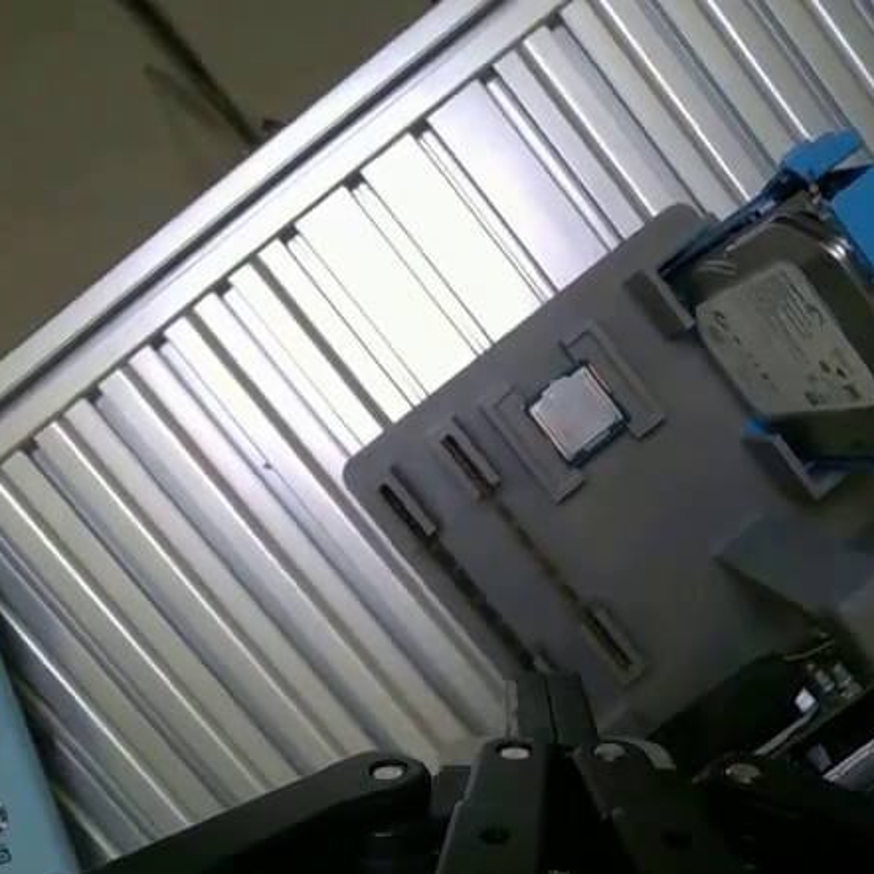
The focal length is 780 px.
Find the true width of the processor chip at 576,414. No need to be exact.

3 cm

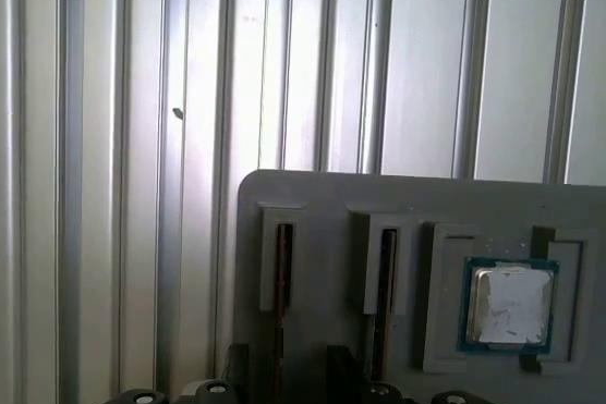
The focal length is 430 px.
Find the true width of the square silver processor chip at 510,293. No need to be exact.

3 cm

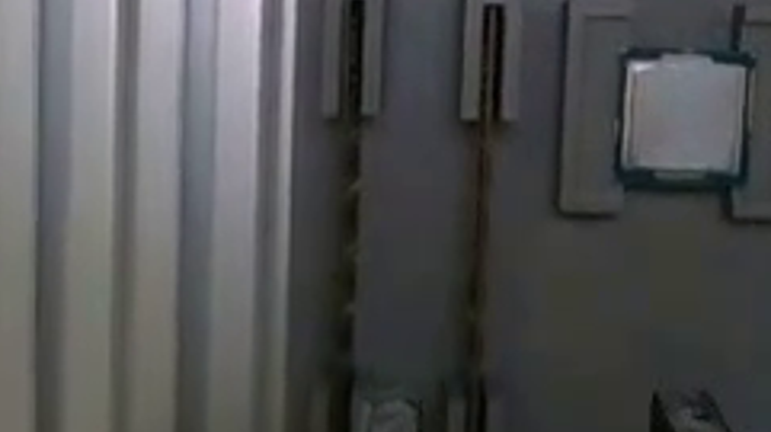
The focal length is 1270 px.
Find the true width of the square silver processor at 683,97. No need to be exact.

3 cm

